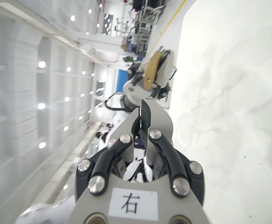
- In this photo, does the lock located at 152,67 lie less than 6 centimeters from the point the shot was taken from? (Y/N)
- N
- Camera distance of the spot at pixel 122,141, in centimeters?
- ~8.2 centimeters
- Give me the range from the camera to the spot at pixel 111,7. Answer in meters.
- ~5.129 meters
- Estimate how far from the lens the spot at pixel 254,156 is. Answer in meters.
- ~0.164 meters
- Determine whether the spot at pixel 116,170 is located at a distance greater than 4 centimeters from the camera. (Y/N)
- Y
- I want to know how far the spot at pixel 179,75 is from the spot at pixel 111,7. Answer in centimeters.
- ~700.5 centimeters
